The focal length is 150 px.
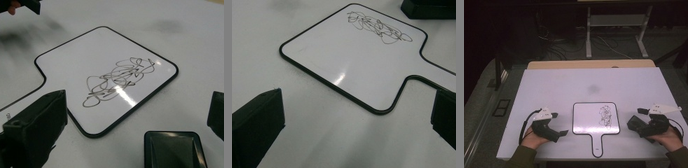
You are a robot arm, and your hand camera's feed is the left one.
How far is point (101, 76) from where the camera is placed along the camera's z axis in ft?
0.75

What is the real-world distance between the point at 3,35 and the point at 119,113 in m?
0.36

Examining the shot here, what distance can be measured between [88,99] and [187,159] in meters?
0.13

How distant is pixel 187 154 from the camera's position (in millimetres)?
121

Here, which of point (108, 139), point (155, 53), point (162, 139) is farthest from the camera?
point (155, 53)

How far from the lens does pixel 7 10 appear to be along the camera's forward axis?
312mm

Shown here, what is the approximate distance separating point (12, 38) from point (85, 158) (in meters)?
0.34

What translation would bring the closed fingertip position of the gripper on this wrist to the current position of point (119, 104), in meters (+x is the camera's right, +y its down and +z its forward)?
(-0.006, 0.019, 0.080)

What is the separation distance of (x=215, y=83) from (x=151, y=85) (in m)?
0.09

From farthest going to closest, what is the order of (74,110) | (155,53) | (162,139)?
1. (155,53)
2. (74,110)
3. (162,139)

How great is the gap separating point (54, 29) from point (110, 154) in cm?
31.4

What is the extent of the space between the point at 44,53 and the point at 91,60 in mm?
102

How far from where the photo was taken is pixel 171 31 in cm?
29.0

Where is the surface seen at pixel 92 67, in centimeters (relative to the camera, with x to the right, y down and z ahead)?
(-3.0, -2.6, 24.6)

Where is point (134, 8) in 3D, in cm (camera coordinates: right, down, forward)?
(5.8, -19.3, 38.1)

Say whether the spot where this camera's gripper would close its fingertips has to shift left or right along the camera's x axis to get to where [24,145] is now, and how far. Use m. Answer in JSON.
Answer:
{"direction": "left", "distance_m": 0.049}

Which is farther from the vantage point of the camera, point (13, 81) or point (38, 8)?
point (38, 8)

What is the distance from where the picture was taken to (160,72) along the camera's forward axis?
0.22 meters

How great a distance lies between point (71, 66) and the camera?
10.03 inches

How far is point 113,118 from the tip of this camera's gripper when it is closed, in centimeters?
7.8

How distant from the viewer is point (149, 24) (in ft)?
1.05

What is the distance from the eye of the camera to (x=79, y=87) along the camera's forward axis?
0.22 meters

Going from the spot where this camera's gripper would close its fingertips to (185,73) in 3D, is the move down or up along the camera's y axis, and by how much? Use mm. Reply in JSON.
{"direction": "up", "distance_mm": 22}

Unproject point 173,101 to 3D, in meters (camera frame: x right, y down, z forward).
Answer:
(0.078, 0.022, 0.187)

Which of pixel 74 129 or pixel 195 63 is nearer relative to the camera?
pixel 74 129

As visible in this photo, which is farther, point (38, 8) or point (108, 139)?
point (38, 8)

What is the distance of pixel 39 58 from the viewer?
0.928ft
